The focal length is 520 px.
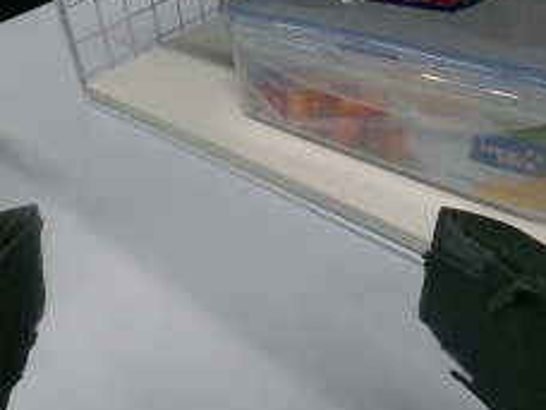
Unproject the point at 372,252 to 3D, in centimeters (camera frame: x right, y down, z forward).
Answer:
(4.5, 2.3, 25.7)

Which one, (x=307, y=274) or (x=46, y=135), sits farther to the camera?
(x=46, y=135)

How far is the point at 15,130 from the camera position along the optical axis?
13.95 inches

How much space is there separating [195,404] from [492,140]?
160 millimetres

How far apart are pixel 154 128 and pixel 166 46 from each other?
0.355ft

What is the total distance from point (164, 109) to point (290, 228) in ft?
0.436

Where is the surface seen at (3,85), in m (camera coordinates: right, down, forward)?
(-0.228, -0.103, 0.412)

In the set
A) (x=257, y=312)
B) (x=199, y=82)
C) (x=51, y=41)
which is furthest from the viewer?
(x=51, y=41)

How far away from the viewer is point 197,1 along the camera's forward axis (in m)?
0.535

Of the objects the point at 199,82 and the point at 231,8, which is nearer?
the point at 231,8

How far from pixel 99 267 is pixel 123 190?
6.2cm

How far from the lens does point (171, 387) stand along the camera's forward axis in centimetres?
20.0

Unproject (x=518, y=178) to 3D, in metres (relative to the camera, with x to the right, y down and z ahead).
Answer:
(0.101, -0.011, 0.239)

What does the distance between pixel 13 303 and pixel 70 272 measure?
18.7 centimetres

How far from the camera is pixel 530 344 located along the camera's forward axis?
77 mm

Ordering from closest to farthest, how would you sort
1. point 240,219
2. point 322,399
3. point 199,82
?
point 322,399 < point 240,219 < point 199,82

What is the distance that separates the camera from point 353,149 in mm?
288

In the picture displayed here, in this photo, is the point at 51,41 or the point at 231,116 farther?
the point at 51,41

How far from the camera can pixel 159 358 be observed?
0.210 meters

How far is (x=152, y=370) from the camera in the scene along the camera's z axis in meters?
0.205

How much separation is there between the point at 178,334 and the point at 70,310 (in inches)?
2.12

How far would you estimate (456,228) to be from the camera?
0.091 metres

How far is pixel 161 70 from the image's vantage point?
1.266 feet
